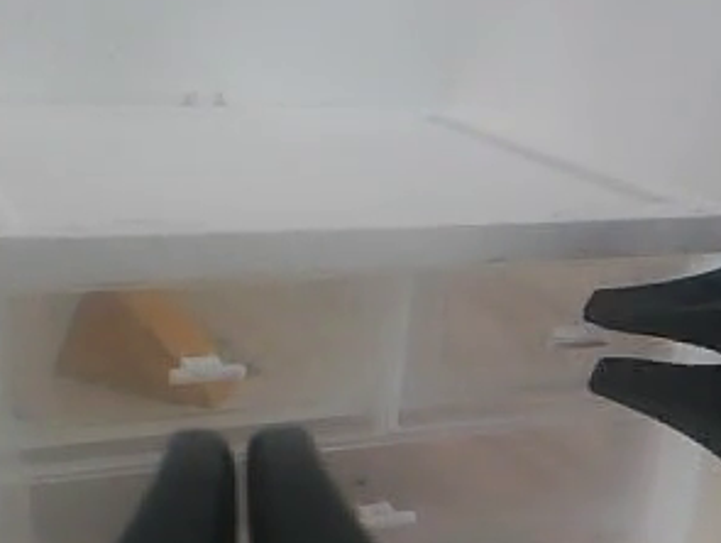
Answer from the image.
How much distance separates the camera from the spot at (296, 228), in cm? 43.9
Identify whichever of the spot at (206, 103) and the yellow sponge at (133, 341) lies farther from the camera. spot at (206, 103)
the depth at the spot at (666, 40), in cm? 75.8
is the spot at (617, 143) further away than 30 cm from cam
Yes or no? Yes.
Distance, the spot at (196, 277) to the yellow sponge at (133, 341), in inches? 1.5
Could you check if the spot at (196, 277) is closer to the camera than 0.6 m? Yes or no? Yes.
